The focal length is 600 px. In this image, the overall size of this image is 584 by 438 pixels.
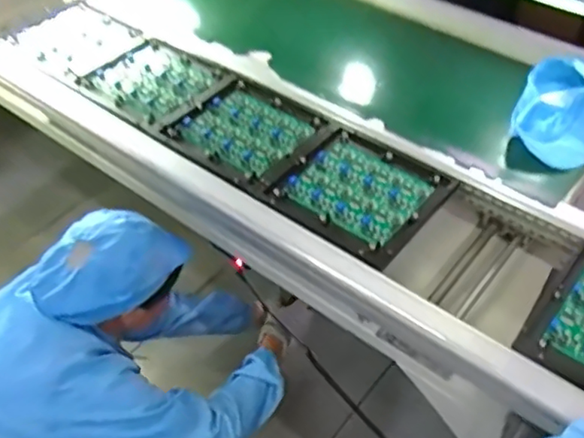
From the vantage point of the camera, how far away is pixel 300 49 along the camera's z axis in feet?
4.67

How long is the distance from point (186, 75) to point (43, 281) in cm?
45.0

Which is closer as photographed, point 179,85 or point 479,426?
point 479,426

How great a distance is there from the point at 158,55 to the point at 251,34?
26.4 cm

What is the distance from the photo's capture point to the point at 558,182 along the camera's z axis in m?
0.92

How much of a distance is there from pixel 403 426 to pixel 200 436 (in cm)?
55.3

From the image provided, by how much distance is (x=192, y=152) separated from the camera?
3.361ft

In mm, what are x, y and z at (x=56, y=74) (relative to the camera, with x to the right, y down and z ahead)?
(-416, -258, 1143)

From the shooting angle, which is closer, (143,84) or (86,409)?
(86,409)

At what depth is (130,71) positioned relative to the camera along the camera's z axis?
3.795 feet

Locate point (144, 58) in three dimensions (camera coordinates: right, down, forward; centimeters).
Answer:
(-27.6, -30.6, 119.5)

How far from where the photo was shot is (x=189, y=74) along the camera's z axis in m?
1.17

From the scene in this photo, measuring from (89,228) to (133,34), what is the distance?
18.00 inches

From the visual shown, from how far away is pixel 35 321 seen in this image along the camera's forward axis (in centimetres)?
97.3

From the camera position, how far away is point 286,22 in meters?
1.37

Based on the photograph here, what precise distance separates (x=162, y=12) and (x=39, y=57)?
0.26 m

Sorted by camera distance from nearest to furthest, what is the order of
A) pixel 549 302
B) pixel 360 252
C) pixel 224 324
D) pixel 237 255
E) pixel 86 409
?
1. pixel 549 302
2. pixel 360 252
3. pixel 86 409
4. pixel 237 255
5. pixel 224 324

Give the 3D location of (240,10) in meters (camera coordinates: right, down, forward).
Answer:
(-0.106, -0.449, 1.326)

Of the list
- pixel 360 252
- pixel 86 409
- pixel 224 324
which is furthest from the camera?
pixel 224 324

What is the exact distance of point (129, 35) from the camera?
1.24 meters

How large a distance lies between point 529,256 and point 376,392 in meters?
0.63

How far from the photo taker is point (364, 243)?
872 millimetres

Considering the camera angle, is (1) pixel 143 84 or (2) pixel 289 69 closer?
(1) pixel 143 84
